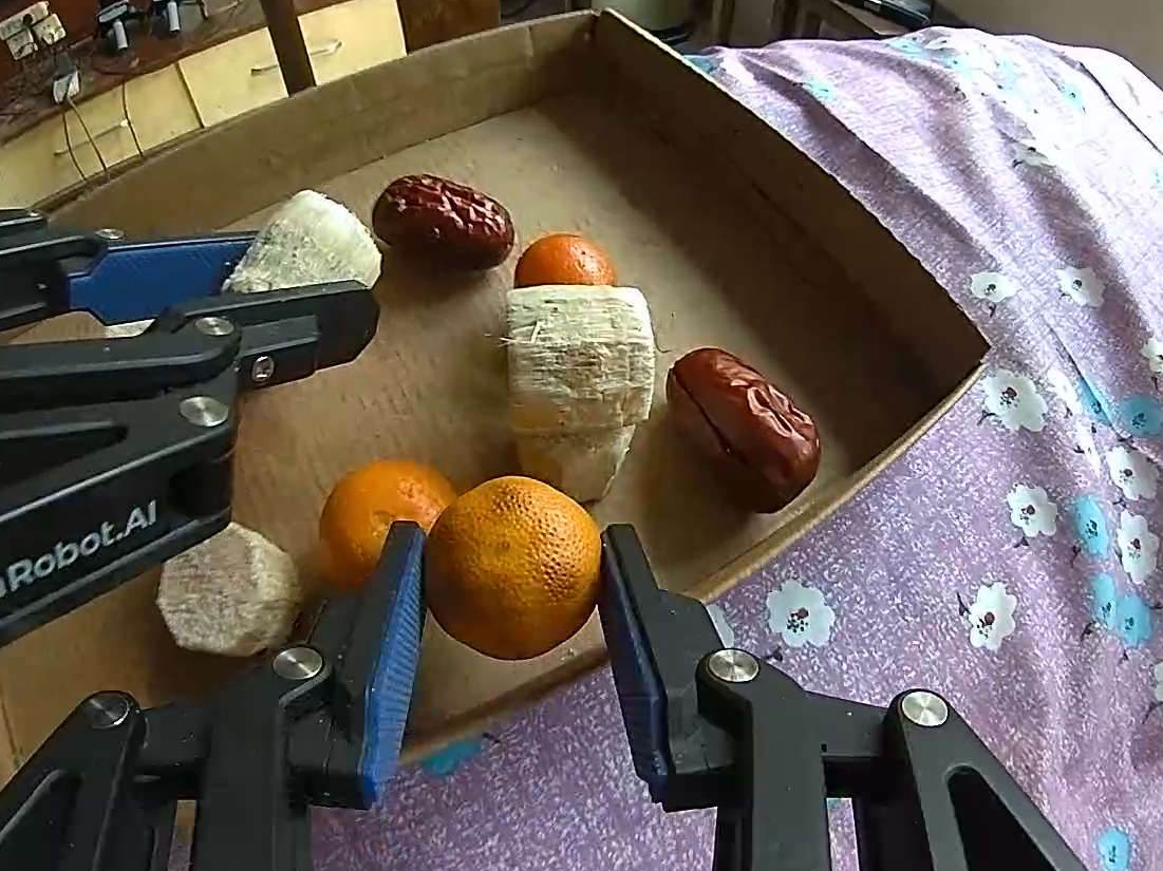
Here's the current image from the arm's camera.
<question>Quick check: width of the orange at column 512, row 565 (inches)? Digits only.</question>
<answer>1.2</answer>
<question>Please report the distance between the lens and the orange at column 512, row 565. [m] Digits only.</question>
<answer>0.103</answer>
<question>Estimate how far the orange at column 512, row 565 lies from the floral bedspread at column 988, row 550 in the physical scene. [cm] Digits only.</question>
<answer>15.7</answer>
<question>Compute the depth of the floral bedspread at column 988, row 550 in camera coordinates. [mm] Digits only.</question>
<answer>153</answer>
